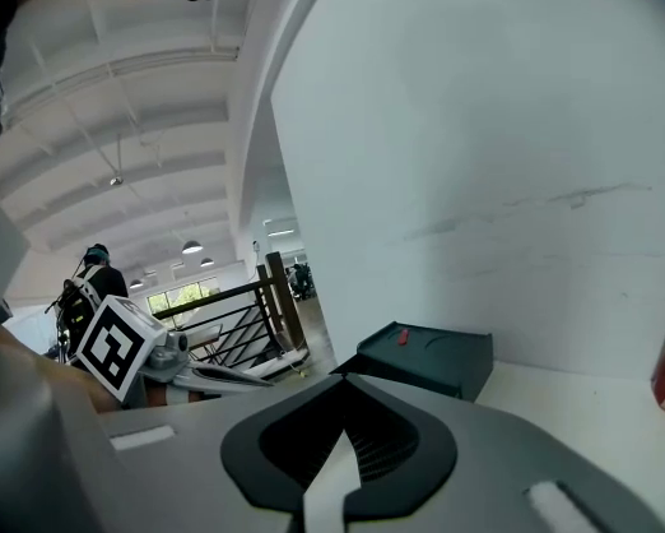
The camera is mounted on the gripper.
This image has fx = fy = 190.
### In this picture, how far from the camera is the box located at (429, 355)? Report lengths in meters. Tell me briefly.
The z-distance from the camera to the box located at (429, 355) is 0.295 m.

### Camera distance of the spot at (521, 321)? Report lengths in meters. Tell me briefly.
Along the camera's viewing axis, the spot at (521, 321) is 0.234 m out.

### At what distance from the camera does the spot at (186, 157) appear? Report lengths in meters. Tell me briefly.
Relative to the camera, the spot at (186, 157) sits at a depth of 2.948 m.

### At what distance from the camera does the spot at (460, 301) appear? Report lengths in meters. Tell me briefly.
The estimated depth of the spot at (460, 301) from the camera is 0.339 m.

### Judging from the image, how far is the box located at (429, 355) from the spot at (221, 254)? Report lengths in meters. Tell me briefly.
distance from the box located at (429, 355) to the spot at (221, 254) is roughly 6.355 m

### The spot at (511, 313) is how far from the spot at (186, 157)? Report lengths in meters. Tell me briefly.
The spot at (511, 313) lies at a distance from the spot at (186, 157) of about 4.601 m.

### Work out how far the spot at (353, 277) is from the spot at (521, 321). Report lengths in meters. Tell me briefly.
Measured point to point, the spot at (353, 277) and the spot at (521, 321) are 0.496 m apart.

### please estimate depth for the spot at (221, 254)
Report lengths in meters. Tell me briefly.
In this image, the depth of the spot at (221, 254) is roughly 5.519 m.

